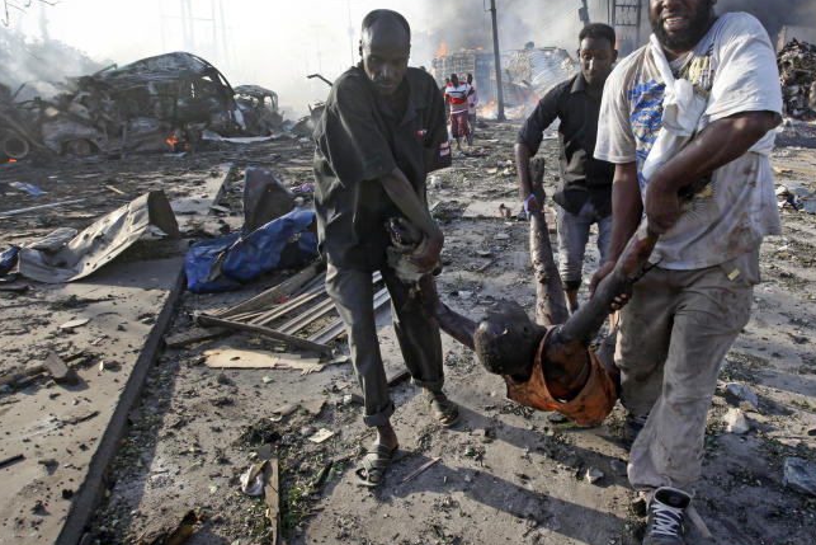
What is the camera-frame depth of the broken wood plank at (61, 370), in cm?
290.8
